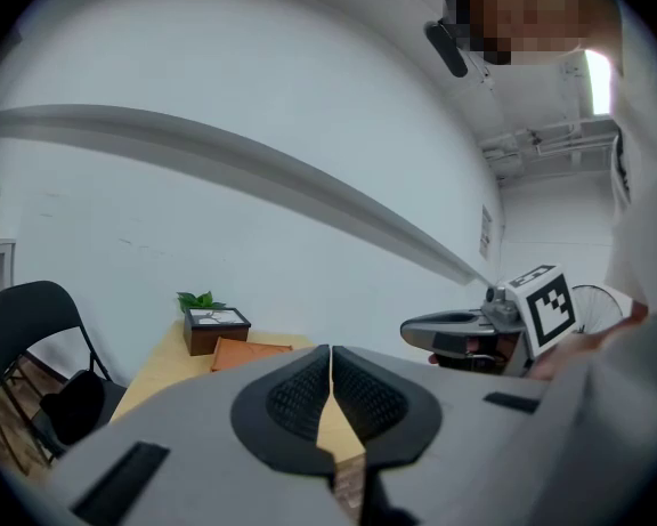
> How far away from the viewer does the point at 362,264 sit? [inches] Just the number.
39.3
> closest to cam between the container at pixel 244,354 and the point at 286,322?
container at pixel 244,354
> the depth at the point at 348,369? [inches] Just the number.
3.5
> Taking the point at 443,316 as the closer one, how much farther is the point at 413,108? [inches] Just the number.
29.4
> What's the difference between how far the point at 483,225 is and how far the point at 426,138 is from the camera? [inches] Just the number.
23.5
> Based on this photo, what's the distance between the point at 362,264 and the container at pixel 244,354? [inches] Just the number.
29.7
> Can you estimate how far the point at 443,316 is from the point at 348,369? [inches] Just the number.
7.3
